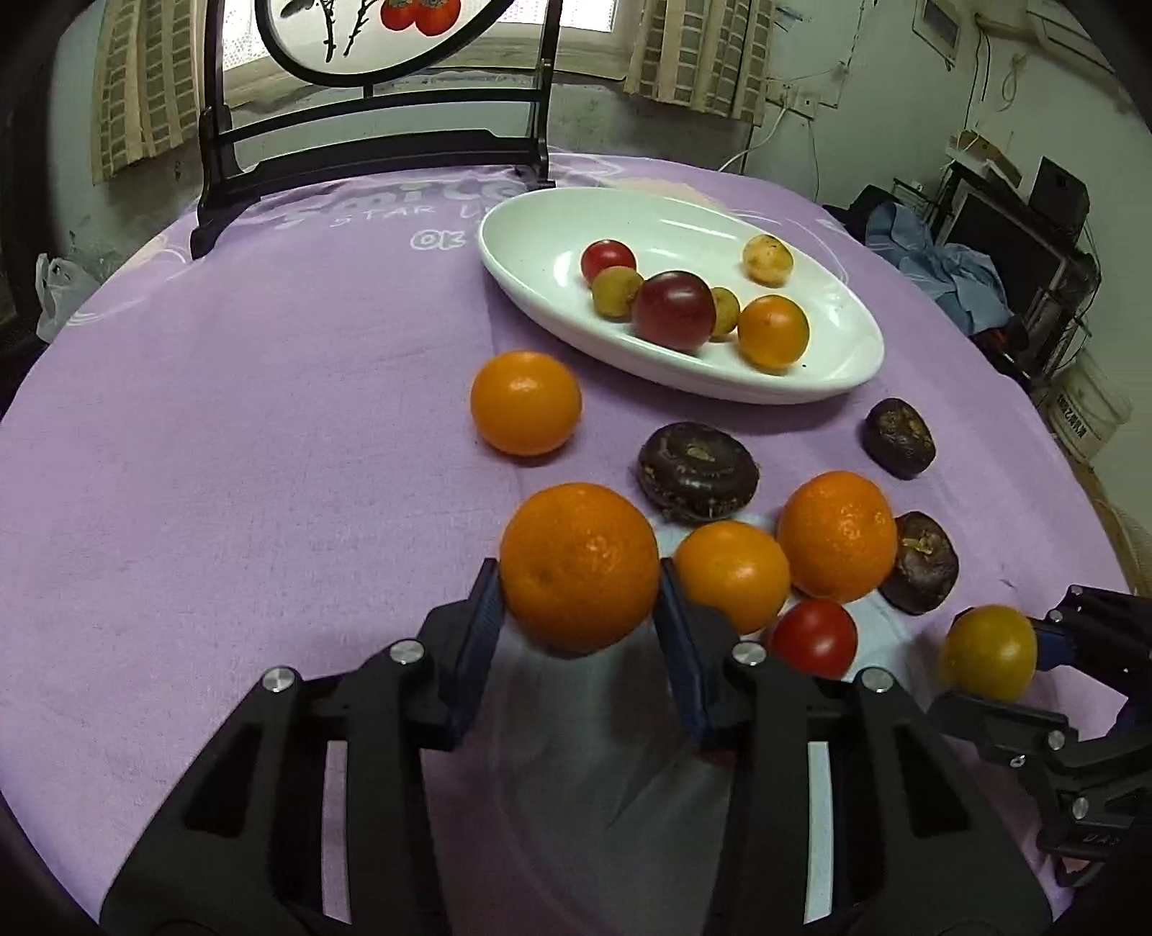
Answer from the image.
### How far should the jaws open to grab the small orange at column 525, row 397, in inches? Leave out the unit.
1.5

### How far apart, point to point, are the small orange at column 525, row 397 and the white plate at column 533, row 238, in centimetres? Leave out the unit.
17.2

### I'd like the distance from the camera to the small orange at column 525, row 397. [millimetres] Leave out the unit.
141

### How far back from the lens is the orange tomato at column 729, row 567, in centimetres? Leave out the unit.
10.9

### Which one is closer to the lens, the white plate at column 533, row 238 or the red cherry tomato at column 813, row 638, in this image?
red cherry tomato

